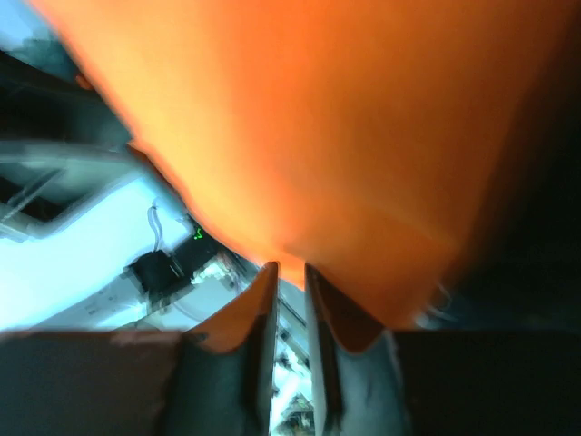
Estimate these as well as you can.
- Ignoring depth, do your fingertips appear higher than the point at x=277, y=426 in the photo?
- Yes.
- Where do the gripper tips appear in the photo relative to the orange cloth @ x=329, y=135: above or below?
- In the photo, the gripper tips are below the orange cloth @ x=329, y=135.
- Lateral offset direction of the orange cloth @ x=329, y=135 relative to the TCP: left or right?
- Right for the orange cloth @ x=329, y=135.
